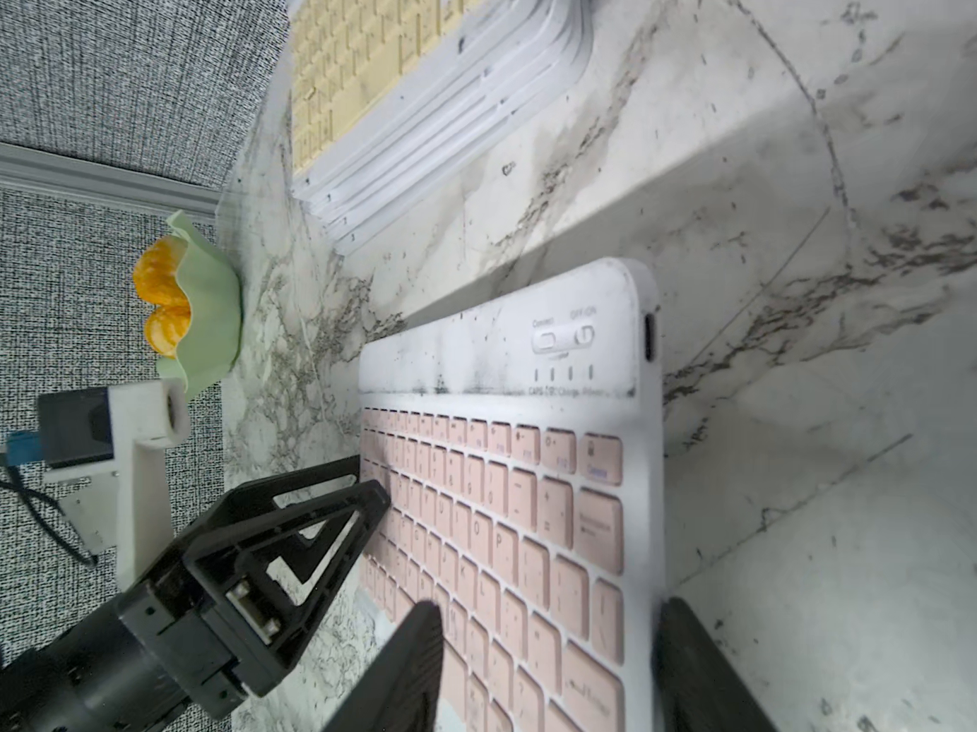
Specify the displacement of the fingertips to the yellow-keyed keypad at pixel (x=376, y=15), resolved along the gripper's left-right, up-down and forward-back axes. Left: 85 millimetres, up: 126 millimetres, forward: 211 millimetres.
